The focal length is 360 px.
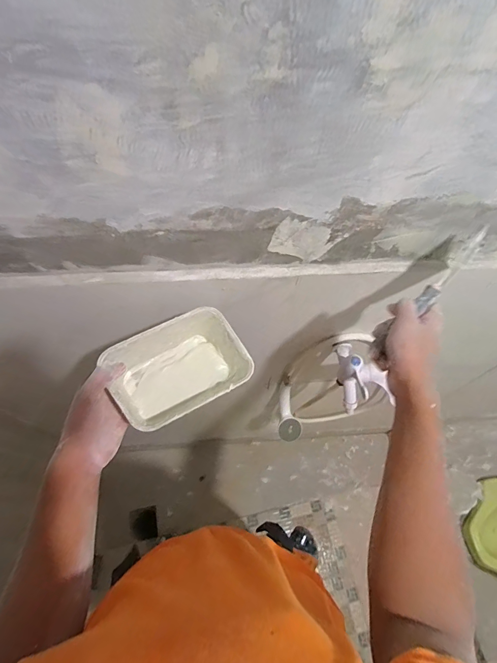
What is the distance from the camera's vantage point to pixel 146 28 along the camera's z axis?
0.273m

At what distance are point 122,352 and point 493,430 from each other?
1.537 metres

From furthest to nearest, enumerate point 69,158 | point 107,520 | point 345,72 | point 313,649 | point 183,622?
1. point 107,520
2. point 69,158
3. point 345,72
4. point 183,622
5. point 313,649

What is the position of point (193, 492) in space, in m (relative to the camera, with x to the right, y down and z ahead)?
(-0.211, 0.618, 1.395)

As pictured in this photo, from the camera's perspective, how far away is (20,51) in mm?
279

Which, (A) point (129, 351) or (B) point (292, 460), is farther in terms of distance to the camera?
(B) point (292, 460)

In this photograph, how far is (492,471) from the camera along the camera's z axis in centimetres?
140.2

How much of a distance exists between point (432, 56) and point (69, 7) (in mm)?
288

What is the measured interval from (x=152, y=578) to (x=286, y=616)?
0.587 ft

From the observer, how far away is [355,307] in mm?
639

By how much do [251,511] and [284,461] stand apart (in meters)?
0.223

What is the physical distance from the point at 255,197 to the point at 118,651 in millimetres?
431

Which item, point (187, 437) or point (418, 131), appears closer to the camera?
point (418, 131)

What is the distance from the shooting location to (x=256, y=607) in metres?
0.285

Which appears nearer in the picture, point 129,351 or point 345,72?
point 345,72

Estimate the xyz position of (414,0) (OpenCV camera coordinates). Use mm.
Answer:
(126, -250, 275)

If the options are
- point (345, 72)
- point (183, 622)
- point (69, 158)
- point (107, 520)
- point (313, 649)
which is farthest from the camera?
point (107, 520)

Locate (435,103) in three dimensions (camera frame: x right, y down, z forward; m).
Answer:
(0.177, -0.216, 0.346)

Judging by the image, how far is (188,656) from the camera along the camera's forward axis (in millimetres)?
244

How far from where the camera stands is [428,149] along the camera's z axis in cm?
38.9

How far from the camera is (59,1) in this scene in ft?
0.844

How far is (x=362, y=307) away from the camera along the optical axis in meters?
0.636

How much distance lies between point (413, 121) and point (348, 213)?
0.121m
